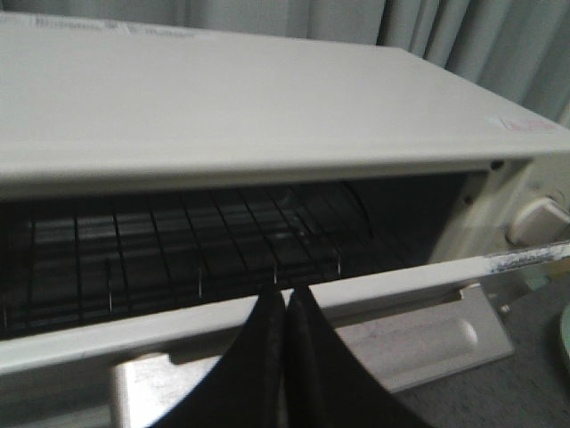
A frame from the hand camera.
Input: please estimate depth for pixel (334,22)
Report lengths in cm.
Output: 46.4 cm
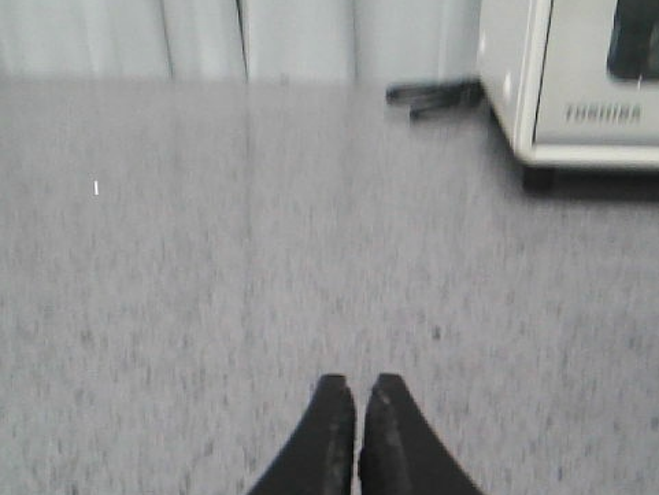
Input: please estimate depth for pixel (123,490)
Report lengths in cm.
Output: 21.0 cm
